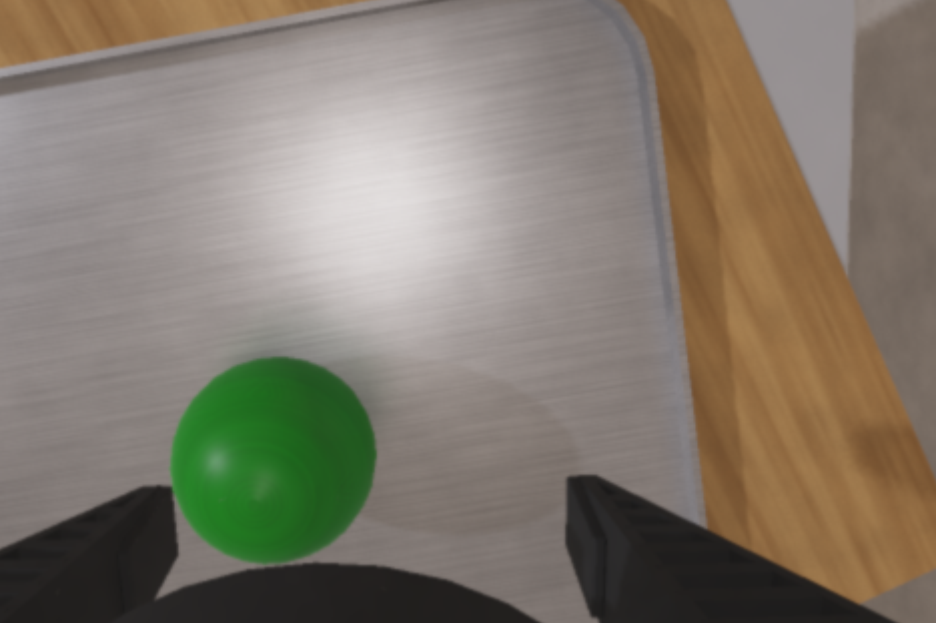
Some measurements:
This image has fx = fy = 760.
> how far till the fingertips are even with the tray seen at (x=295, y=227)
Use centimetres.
13.7 centimetres
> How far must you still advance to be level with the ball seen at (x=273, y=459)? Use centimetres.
7.1 centimetres
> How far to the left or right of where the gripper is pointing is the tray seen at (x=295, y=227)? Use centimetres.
left 3.4 centimetres
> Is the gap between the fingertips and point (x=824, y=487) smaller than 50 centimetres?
yes
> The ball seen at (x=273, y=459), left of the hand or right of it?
left
